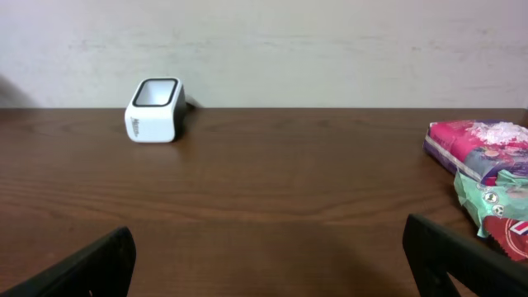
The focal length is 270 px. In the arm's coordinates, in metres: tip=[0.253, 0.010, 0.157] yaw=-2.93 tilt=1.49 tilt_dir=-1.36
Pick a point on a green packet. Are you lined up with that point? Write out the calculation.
Green packet: pixel (499, 200)
Spot straight below the gripper: below the image
Error right in the image ≈ 0.254 m
Error up in the image ≈ 0.158 m
Image right, in the arm's axes = (cos(yaw), sin(yaw)) = (cos(-2.93), sin(-2.93)) = (-0.978, -0.210)
Image up, in the arm's axes = (-sin(yaw), cos(yaw)) = (0.210, -0.978)
Move = error right × image right + error up × image up = 0.254 × (-0.978, -0.210) + 0.158 × (0.210, -0.978) = (-0.215, -0.208) m
Target = tip + move = (0.253, 0.010) + (-0.215, -0.208) = (0.038, -0.198) m
Length of the move = √((-0.215)² + (-0.208)²) = 0.299 m
Lined up (within 0.02 m)? 0.299 ≥ 0.02, so no
